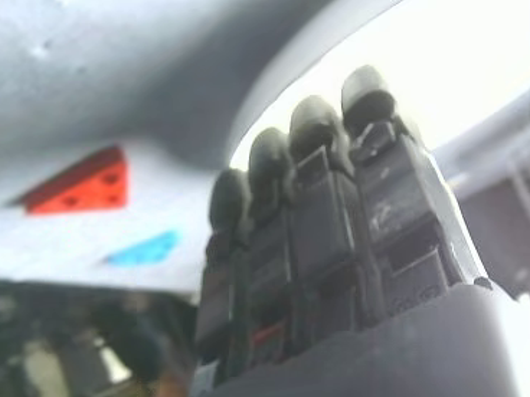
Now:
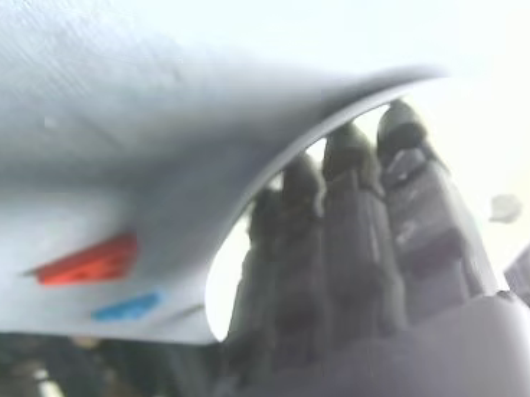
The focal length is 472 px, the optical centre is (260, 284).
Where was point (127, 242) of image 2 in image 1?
[116, 156]
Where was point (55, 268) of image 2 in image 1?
[41, 193]
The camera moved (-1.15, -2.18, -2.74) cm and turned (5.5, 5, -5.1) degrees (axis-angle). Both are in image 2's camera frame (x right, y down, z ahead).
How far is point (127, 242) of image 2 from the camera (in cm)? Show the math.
In image 1: (116, 156)
Lens distortion: small
Corrected for the turn = (116, 156) rotated by (-5.5, -5, 5.1) degrees = (84, 186)
Parallax in y = 186 - 242 = -56 px
Pixels from centre = 186 - 284 = -98 px
Depth = (focal length · move down - pixels from centre · move ahead) / parallax = (472 · (-2.18) - (-98) · (-2.74)) / (-56) = (-1028.96 - 268.52) / (-56) = -1297.48 / (-56) = 23.2 cm
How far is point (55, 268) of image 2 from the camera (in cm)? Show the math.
In image 1: (41, 193)
Lens distortion: small
Corrected for the turn = (41, 193) rotated by (-5.5, -5, 5.1) degrees = (0, 215)
Parallax in x = 0 - 55 = -55 px
Pixels from centre = 0 - 260 = -260 px
Depth = (focal length · move right - pixels from centre · move ahead) / parallax = (472 · (-1.15) - (-260) · (-2.74)) / (-55) = (-542.8 - 712.4) / (-55) = -1255.2 / (-55) = 22.8 cm
